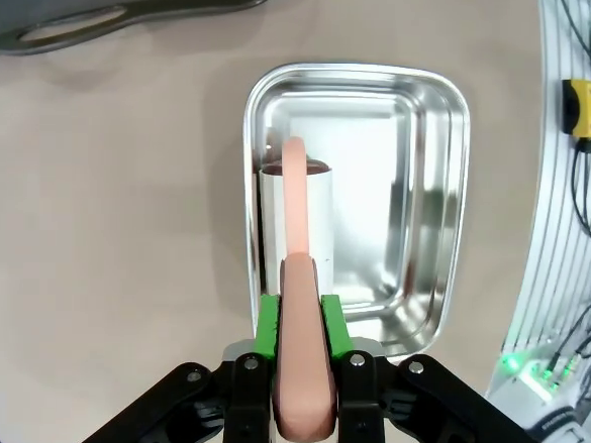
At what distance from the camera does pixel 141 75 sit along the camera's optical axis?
212 mm

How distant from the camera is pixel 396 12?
0.721 ft

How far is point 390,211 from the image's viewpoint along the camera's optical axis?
0.261 m

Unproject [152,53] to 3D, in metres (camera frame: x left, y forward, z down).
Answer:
(0.093, 0.209, -0.109)

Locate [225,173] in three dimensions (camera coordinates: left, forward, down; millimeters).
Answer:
(46, 239, -32)

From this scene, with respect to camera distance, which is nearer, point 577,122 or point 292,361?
point 292,361

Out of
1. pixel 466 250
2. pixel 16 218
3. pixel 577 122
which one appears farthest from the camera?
pixel 577 122

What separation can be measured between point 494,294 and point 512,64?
0.203 metres

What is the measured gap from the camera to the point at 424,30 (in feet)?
0.739

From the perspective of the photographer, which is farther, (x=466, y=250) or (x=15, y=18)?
(x=466, y=250)

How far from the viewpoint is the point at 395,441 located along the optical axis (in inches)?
13.54

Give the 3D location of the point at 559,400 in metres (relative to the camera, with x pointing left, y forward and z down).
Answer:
(-0.437, 0.442, 0.297)

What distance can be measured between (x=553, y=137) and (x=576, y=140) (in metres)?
0.057

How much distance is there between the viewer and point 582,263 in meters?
0.492

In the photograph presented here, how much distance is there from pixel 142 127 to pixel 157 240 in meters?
0.079

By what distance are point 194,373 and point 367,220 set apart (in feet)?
0.614

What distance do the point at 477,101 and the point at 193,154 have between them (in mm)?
211

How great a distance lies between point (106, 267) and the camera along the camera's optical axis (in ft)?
0.809

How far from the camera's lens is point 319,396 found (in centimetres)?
9.7

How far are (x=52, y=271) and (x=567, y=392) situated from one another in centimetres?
73.9

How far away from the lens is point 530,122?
0.256 metres

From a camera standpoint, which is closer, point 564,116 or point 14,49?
point 14,49

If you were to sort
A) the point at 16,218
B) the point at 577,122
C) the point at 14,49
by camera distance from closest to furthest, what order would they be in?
the point at 14,49 → the point at 16,218 → the point at 577,122
